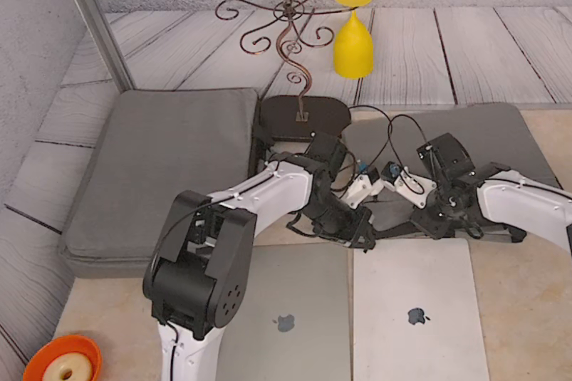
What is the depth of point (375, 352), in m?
0.868
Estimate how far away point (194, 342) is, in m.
0.570
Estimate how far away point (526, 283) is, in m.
0.958
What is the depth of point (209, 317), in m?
0.549
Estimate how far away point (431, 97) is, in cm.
126.0
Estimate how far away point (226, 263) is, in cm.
55.2
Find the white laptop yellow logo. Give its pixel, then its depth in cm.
(419, 345), 87.0 cm
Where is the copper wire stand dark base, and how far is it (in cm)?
(303, 116), 119.2 cm
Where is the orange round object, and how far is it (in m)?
(60, 370), 0.822 m
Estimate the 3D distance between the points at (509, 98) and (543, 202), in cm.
66.2
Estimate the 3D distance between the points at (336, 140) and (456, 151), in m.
0.192
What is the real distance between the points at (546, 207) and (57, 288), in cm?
84.5
